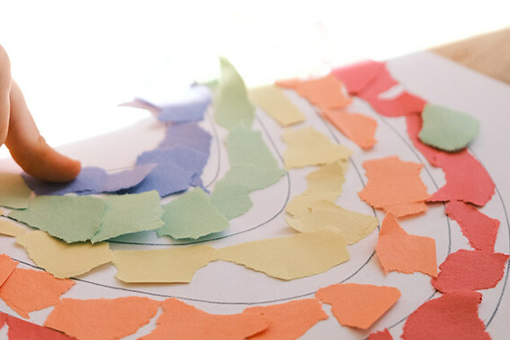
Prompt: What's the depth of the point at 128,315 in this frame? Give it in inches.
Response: 13.5 inches

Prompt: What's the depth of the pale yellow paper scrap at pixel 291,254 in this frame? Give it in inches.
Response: 14.4 inches

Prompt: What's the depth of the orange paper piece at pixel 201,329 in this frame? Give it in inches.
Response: 13.3 inches

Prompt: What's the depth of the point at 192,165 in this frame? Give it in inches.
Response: 16.2 inches

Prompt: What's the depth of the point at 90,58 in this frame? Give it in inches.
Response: 18.5 inches

